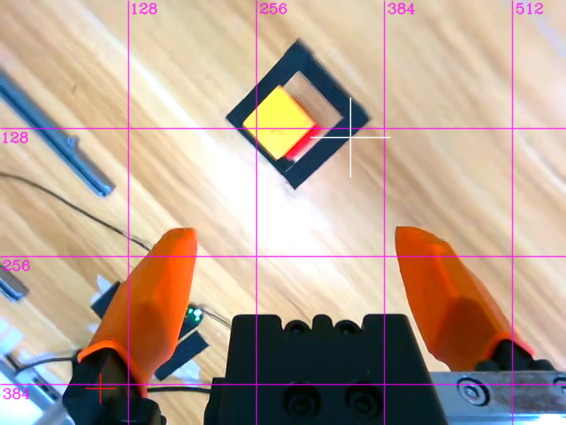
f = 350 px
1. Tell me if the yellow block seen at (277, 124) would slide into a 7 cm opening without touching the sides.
yep
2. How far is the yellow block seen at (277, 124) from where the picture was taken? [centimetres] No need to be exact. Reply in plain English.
The yellow block seen at (277, 124) appears at a camera distance of 27 cm.
